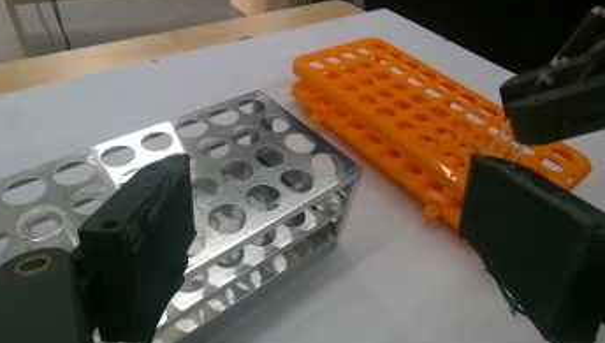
nearer item, pixel (440, 278) vs the metal rack seen at (206, 190) - The metal rack seen at (206, 190)
line length the metal rack seen at (206, 190) to the orange rack seen at (435, 124) - 8.0 in
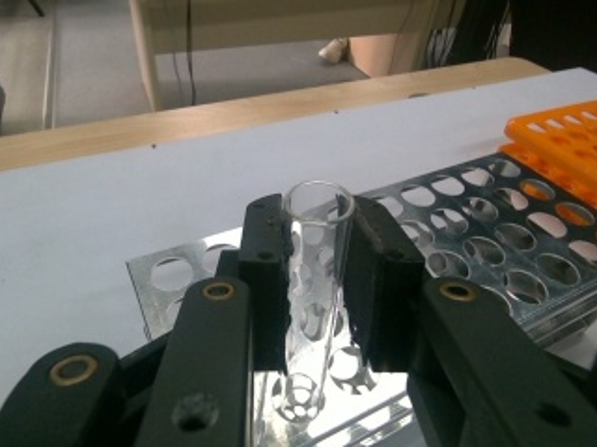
nearer item, pixel (325, 257) vs the silver metal tube rack seen at (517, 252) - Pixel (325, 257)
line length pixel (271, 347) to the silver metal tube rack seen at (517, 252) - 6.5 in
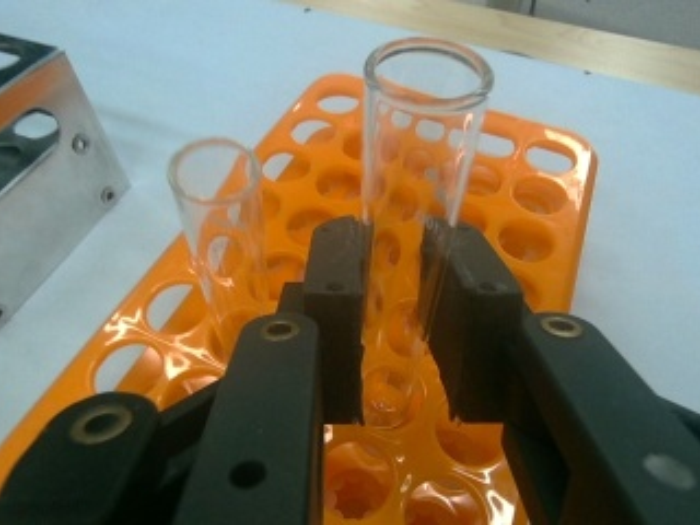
nearer item, pixel (193, 73) vs pixel (267, 193) - Pixel (267, 193)
line length pixel (327, 274) to pixel (670, 187) - 9.2 in
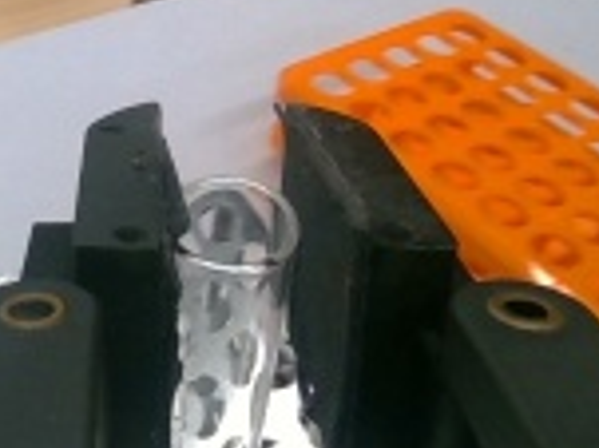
nearer item, pixel (168, 200) vs pixel (545, 45) - Pixel (168, 200)
line length pixel (81, 327) to pixel (478, 414) - 1.3 in
